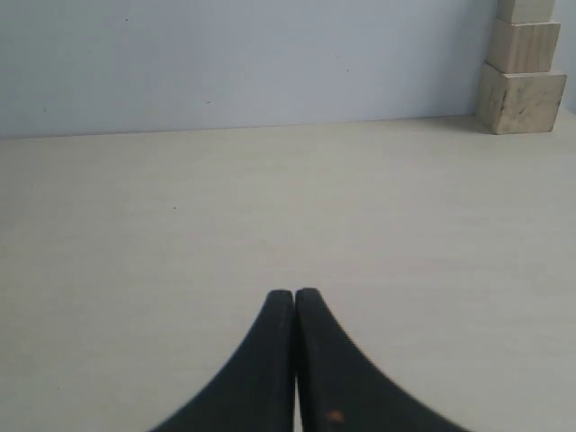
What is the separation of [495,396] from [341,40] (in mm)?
462

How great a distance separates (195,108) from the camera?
0.646m

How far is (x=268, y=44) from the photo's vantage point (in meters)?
0.596

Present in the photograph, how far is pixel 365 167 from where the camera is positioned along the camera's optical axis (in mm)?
542

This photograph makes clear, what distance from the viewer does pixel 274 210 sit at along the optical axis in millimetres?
474

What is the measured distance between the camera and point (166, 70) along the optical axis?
614mm

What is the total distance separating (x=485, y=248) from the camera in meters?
0.402

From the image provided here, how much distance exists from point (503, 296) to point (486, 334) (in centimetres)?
4.5

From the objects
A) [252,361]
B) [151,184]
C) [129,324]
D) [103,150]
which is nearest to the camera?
[252,361]

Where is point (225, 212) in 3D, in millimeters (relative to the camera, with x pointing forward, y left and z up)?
(475, 65, -15)

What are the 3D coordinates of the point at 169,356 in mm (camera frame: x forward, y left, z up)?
(323, 85, -114)

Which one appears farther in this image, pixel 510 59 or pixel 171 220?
pixel 510 59

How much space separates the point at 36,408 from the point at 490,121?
597 mm

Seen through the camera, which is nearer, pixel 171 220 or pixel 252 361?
pixel 252 361

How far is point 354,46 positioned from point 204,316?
0.417 meters

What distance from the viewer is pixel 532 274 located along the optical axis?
0.371m

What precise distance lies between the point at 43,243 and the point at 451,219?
16.04 inches

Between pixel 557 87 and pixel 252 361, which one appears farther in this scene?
pixel 557 87

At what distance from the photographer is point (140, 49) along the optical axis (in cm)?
59.7

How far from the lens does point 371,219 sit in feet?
1.477

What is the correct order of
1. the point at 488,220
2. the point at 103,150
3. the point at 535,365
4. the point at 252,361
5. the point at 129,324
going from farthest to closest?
1. the point at 103,150
2. the point at 488,220
3. the point at 129,324
4. the point at 535,365
5. the point at 252,361

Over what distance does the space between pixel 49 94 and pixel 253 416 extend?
2.230ft

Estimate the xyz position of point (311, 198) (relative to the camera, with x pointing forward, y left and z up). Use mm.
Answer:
(489, -28, 1)
